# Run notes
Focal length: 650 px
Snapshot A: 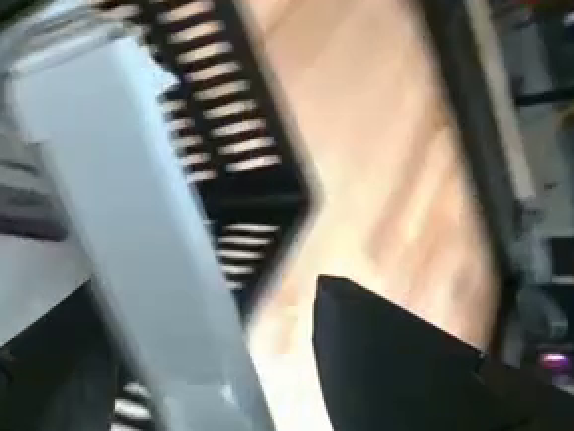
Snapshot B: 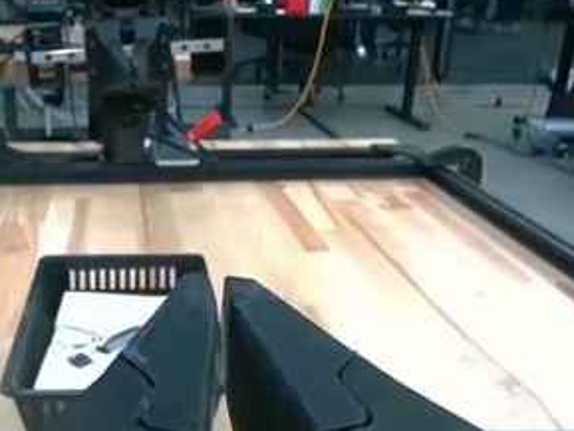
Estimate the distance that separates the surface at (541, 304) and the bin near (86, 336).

35.4cm

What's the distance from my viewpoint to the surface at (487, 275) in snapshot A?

60.7cm

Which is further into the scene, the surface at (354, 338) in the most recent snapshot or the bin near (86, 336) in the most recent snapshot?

the surface at (354, 338) in the most recent snapshot

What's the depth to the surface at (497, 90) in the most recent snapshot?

497.4cm

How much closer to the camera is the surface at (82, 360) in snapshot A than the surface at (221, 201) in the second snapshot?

63.2cm

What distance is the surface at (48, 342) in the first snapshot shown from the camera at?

7.5cm

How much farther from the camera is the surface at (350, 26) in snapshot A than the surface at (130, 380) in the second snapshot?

33.0cm

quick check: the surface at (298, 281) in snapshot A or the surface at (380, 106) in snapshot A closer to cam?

the surface at (298, 281) in snapshot A

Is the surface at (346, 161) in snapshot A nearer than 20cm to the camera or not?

no

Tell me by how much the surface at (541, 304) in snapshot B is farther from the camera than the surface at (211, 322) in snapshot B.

45.8cm

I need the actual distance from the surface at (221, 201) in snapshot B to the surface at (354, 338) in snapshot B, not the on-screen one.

28.1cm

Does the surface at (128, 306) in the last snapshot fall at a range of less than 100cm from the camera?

yes

